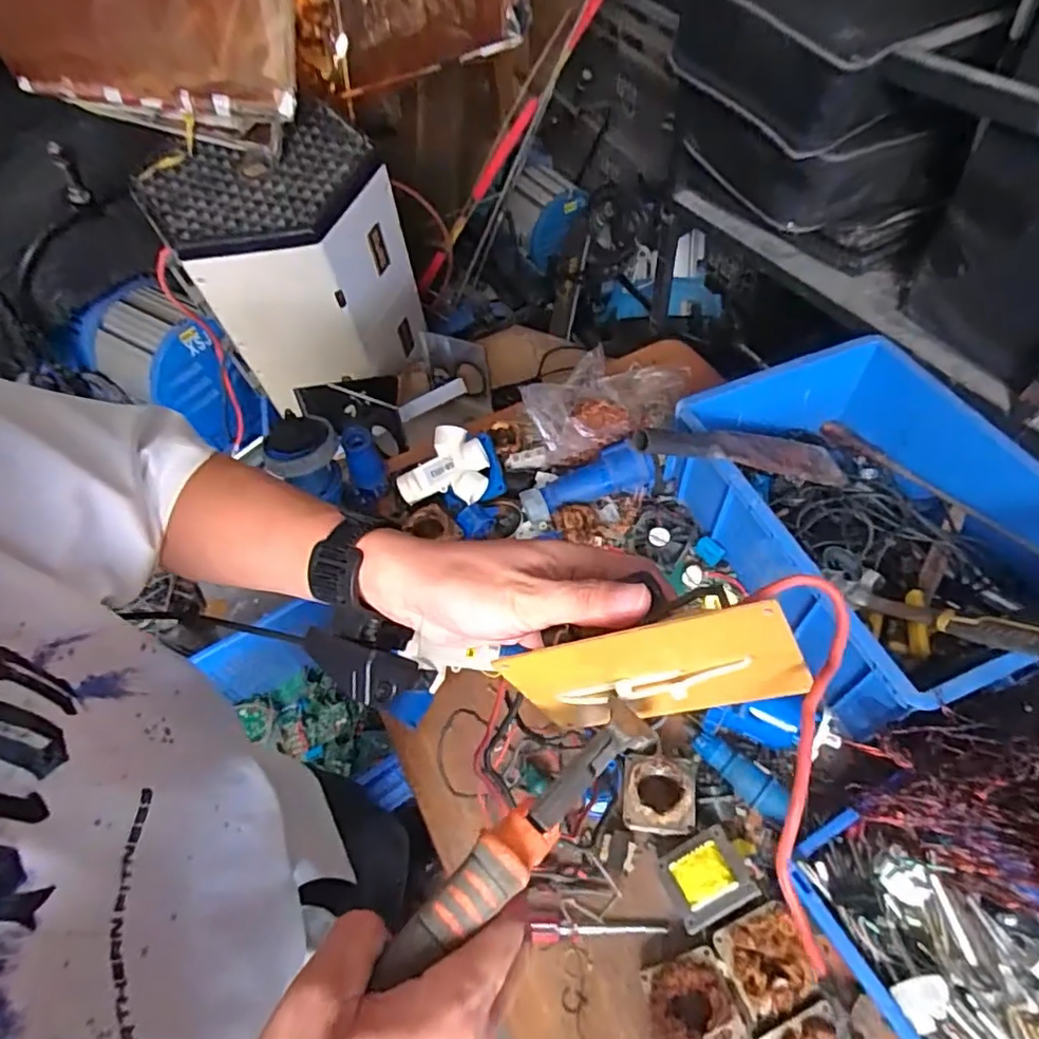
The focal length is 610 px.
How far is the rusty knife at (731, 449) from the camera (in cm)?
83.6
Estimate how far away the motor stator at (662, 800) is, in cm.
71.4
